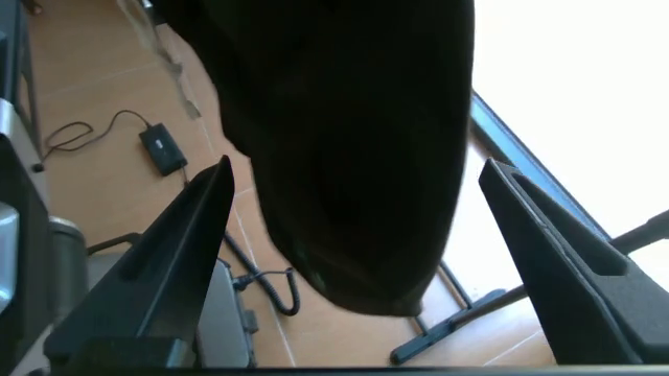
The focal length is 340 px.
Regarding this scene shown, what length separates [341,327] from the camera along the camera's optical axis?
98.2 cm

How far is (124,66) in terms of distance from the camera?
4.940 feet

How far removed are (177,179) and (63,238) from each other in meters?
0.865

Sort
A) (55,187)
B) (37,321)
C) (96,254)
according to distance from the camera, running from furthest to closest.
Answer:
(55,187), (96,254), (37,321)

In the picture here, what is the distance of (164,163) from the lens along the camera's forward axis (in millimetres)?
1225

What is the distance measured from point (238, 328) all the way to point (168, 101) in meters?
1.050

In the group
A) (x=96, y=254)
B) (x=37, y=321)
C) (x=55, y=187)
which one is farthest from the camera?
(x=55, y=187)

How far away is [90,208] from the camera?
1.176 metres

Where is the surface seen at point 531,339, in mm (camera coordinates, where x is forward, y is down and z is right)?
(933, 422, 551)

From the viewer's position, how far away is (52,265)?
1.187 feet

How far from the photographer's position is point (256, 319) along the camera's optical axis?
996mm

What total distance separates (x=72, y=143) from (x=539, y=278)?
1.639 meters

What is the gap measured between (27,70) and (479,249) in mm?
1085

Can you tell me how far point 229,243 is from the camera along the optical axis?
1124 millimetres

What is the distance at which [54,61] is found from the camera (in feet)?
5.003

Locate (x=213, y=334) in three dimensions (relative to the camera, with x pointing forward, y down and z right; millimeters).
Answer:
(757, 330, -270)

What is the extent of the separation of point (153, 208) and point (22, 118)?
0.854m

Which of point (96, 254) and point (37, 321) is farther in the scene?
point (96, 254)

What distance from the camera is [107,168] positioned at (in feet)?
4.108

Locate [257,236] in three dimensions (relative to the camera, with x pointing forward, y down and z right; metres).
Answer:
(1.133, 0.161, -0.254)

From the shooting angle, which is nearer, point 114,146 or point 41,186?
point 41,186

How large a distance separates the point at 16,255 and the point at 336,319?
81.1cm
